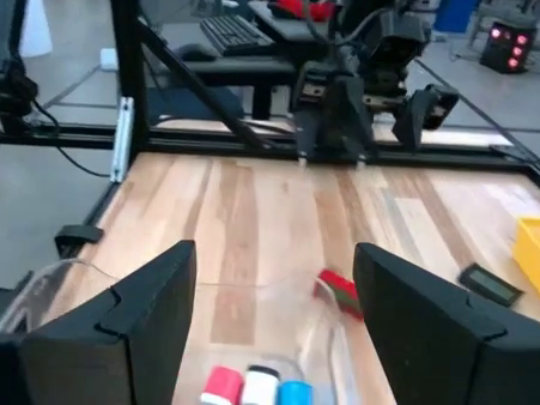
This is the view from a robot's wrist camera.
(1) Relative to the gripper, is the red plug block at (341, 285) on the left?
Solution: No.
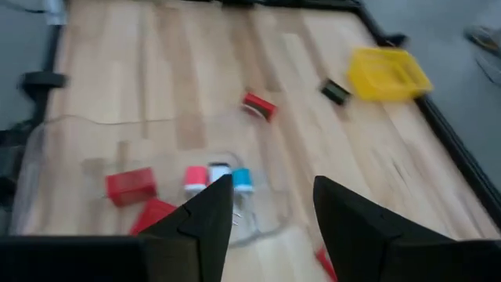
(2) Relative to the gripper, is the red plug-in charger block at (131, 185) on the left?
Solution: Yes.
